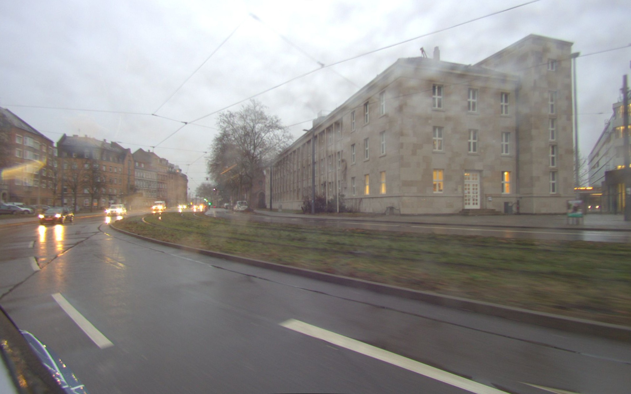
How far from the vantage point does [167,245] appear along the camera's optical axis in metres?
11.2

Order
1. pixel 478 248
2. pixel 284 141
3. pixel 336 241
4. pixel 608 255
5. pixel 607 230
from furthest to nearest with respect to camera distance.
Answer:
pixel 284 141, pixel 607 230, pixel 336 241, pixel 478 248, pixel 608 255

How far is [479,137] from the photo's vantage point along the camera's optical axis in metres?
28.8

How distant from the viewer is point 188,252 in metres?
9.81

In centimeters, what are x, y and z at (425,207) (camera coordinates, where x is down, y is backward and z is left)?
(90, -2702, -949)

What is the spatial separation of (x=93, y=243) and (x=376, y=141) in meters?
23.8

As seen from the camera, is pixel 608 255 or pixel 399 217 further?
pixel 399 217

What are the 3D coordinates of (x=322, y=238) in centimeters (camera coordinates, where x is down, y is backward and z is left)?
(158, -1260, -44)

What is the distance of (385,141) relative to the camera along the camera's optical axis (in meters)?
29.4

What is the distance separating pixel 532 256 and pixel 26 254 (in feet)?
49.2

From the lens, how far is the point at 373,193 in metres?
31.1

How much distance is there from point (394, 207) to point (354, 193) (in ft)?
30.5

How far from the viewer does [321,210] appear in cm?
3519

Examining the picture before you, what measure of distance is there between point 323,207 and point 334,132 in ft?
37.7

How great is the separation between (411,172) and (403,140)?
269 cm

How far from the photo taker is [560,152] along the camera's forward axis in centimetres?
2950

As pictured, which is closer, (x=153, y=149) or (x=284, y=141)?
(x=153, y=149)

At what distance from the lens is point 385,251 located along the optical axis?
30.0 ft

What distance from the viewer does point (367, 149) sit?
3276 cm

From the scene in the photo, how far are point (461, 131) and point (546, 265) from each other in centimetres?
2376

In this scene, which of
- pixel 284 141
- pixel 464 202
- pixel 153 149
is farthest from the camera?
pixel 284 141

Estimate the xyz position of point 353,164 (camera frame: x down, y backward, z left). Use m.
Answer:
(-3.29, -35.19, -4.64)
